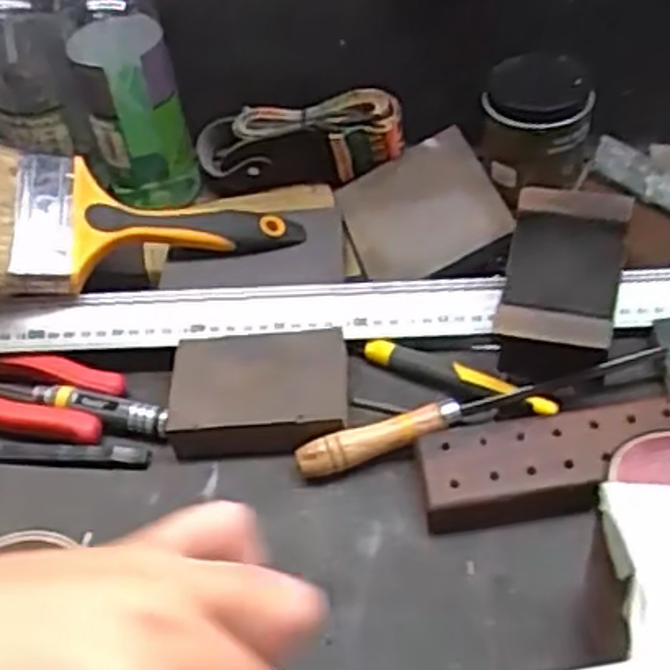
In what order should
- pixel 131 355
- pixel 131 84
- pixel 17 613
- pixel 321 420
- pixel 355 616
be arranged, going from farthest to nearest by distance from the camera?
pixel 131 84, pixel 131 355, pixel 321 420, pixel 355 616, pixel 17 613

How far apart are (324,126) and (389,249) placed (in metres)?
0.111

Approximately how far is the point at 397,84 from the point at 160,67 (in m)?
0.170

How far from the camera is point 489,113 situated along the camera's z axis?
60.4 centimetres

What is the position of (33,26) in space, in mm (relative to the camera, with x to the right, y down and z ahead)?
(-202, -206, 626)

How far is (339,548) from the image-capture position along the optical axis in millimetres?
479

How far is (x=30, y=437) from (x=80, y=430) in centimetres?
3.2

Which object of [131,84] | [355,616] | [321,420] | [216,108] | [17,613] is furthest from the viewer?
[216,108]

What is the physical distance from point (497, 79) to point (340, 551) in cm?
33.0

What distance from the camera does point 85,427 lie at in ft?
1.775

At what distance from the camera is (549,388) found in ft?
1.728

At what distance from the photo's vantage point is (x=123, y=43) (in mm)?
624

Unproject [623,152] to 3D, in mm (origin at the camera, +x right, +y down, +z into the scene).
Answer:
(175, -111, 563)

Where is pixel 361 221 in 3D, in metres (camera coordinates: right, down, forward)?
(0.018, -0.077, 0.630)

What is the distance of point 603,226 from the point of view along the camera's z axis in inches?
20.08

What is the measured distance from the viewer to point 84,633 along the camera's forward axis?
0.251 m

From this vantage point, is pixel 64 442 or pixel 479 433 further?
pixel 64 442

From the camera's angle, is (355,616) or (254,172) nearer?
(355,616)

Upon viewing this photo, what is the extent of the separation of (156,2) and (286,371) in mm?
280

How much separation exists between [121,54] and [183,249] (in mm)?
141

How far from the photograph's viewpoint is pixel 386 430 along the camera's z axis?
0.508 metres

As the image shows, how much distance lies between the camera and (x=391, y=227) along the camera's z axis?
0.613 m

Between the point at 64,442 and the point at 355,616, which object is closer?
the point at 355,616
